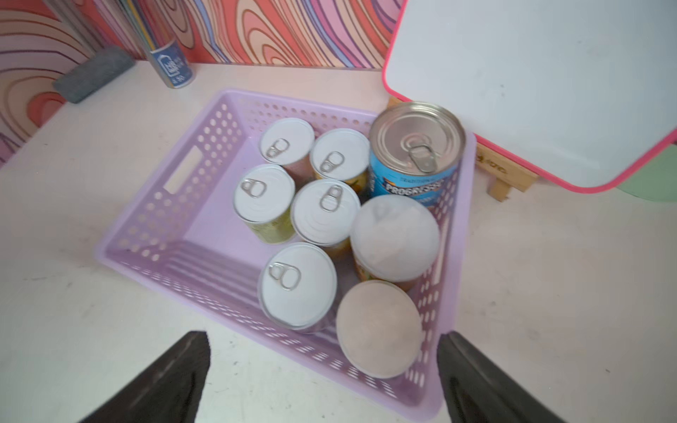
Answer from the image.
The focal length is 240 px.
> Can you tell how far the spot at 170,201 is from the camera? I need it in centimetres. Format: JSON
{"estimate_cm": 30.0}
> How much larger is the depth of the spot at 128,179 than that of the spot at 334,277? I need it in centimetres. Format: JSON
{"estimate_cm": 17.7}
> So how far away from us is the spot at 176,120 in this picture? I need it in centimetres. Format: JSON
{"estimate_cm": 46.2}
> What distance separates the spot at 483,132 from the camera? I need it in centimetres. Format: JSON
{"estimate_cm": 28.2}
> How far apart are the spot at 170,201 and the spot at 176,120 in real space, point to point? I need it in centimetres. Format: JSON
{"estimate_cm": 24.3}
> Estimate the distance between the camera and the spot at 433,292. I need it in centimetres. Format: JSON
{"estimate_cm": 21.1}
